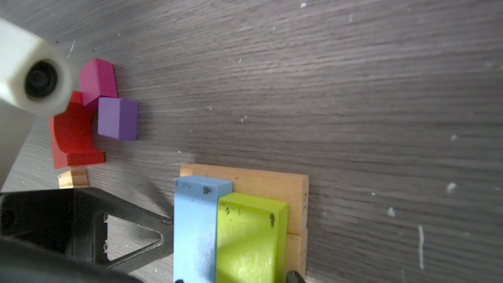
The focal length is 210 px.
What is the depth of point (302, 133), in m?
0.106
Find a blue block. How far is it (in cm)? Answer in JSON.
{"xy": [198, 192], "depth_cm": 10.4}
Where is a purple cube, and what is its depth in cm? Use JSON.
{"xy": [117, 111], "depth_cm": 15.7}
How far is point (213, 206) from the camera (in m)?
0.100
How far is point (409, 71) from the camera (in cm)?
8.4
